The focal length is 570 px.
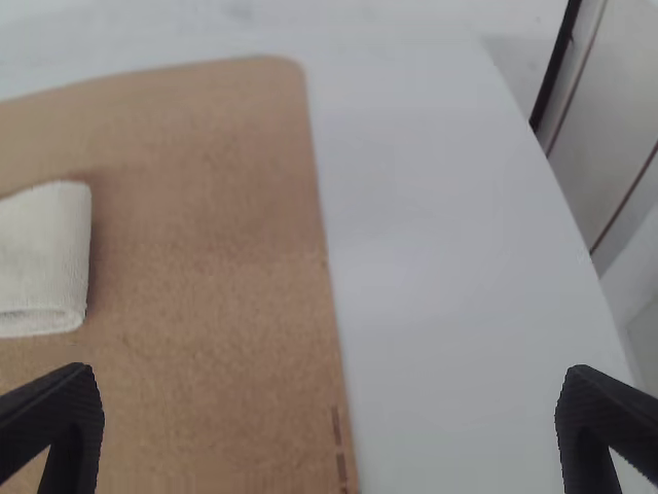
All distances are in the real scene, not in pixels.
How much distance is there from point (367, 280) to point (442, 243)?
59 millimetres

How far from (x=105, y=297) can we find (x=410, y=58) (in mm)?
338

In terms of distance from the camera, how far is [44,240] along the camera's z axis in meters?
0.363

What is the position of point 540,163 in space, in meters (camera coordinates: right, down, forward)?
(0.161, -0.076, 0.416)

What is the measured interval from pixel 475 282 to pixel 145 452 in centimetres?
22.8

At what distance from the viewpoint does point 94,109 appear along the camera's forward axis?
0.449 m

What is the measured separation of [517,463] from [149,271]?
0.849 ft

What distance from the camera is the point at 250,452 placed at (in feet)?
0.955

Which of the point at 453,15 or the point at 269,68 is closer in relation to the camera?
the point at 269,68

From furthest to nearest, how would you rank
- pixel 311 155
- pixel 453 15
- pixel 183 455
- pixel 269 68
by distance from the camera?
pixel 453 15
pixel 269 68
pixel 311 155
pixel 183 455

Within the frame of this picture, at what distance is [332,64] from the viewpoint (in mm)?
481

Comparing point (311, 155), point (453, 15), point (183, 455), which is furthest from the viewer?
point (453, 15)

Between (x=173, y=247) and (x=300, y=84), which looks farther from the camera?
(x=300, y=84)

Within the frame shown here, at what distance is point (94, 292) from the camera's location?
13.56 inches

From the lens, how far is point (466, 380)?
1.042 feet

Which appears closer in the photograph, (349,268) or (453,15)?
(349,268)

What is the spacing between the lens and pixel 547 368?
320 mm

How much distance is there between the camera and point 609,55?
642 millimetres

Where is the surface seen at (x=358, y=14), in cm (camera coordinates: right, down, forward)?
(2.4, -26.7, 56.6)

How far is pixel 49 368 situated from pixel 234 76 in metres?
0.295

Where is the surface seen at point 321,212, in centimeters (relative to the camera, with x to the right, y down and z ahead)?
(-1.0, -3.2, 38.4)

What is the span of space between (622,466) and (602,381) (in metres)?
0.261

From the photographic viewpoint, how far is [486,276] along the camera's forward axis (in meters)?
0.358
